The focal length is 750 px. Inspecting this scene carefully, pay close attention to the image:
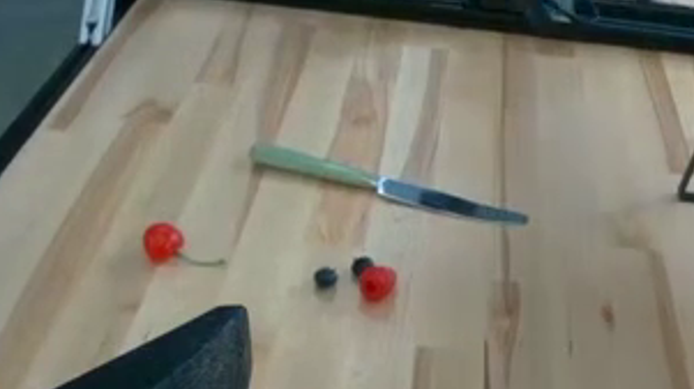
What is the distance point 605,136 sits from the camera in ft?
2.082

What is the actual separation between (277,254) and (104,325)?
118mm

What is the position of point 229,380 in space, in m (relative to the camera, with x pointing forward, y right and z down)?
(0.099, -0.015, 0.024)

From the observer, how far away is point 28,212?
0.553m

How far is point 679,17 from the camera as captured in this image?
766mm

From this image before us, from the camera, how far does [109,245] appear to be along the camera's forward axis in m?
0.531

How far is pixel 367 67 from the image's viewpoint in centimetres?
70.6

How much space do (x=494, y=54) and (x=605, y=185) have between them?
0.673 feet

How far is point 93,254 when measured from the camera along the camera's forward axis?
0.525 metres

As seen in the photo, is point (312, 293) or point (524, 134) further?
point (524, 134)

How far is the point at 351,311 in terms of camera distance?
488 mm

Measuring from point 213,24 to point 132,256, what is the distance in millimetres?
310

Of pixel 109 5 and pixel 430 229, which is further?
pixel 109 5

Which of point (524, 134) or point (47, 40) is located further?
point (47, 40)

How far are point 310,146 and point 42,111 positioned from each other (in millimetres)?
217

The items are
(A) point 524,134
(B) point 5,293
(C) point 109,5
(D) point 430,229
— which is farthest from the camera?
(C) point 109,5

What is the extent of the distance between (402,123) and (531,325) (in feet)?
0.757

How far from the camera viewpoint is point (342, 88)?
0.679 m

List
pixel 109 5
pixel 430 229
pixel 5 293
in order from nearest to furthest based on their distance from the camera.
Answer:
pixel 5 293
pixel 430 229
pixel 109 5

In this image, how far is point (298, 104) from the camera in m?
0.659

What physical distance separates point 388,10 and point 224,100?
0.210 metres

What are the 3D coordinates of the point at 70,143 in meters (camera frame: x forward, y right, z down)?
(0.611, -0.210, -0.038)

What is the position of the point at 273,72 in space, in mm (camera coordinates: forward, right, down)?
(694, -64, -109)
